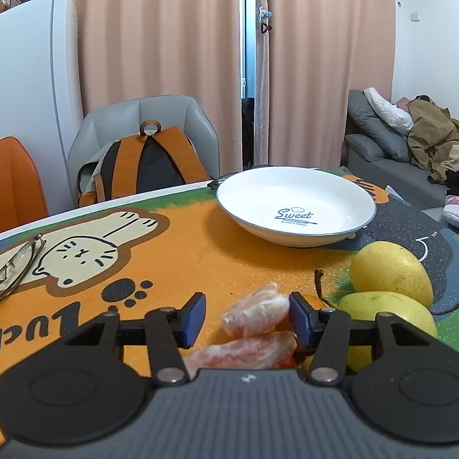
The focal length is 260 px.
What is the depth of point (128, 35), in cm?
96.3
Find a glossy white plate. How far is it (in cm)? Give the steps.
Location: (364, 203)
Opposite edges: (217, 200), (375, 213)
Size in the image = sqrt((375 - 217)^2 + (213 - 200)^2) = 159 px
Real size ≈ 18.7 cm
Depth = focal length * real size / size in the image = 260 * 18.7 / 159 = 30.6 cm
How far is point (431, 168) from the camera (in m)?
1.567
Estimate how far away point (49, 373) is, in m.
0.048
